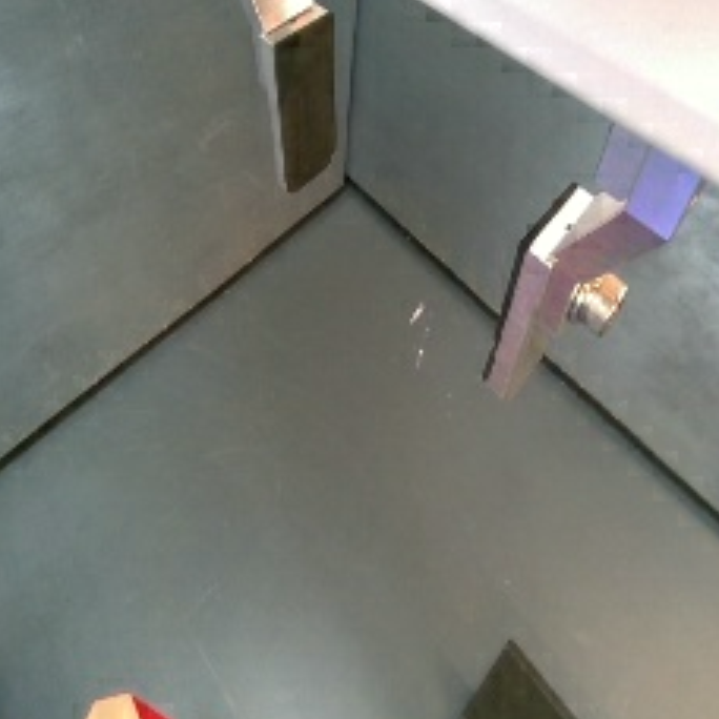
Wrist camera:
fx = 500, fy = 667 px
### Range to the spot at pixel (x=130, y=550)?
Approximately 0.292 meters

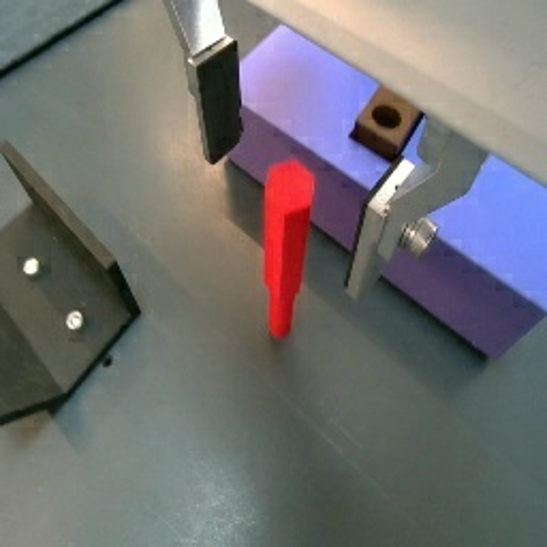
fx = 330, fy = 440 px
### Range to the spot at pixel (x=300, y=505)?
Approximately 0.179 meters

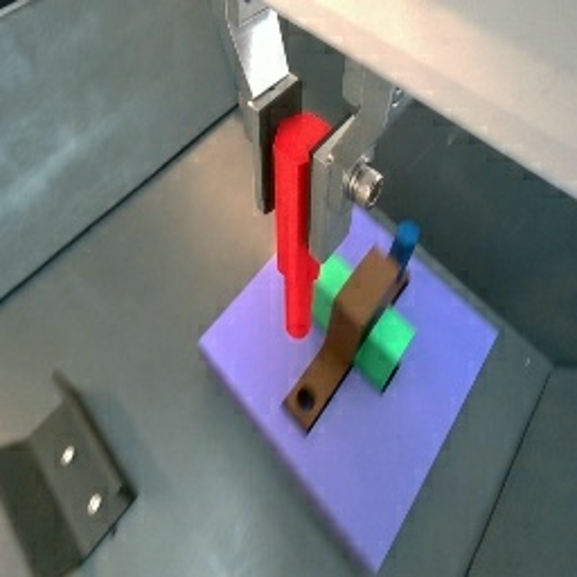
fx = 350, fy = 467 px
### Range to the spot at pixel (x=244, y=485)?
Approximately 0.362 meters

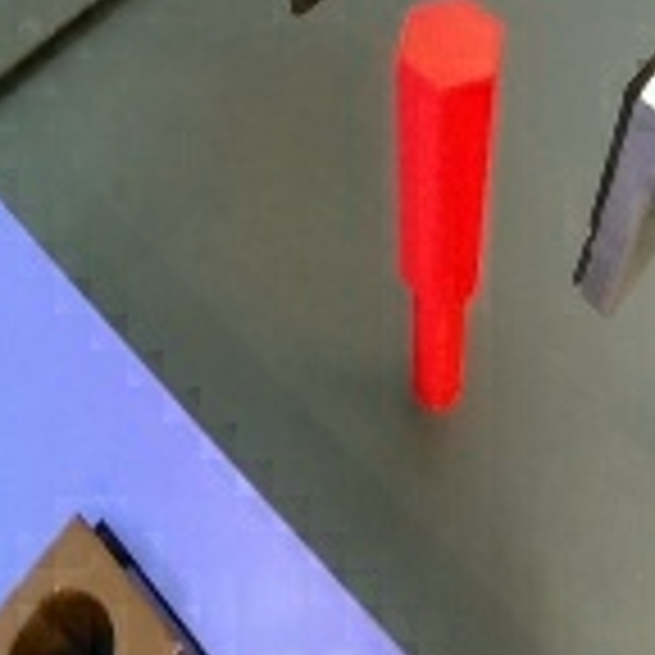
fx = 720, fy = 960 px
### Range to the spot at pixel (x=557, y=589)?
Approximately 0.189 meters

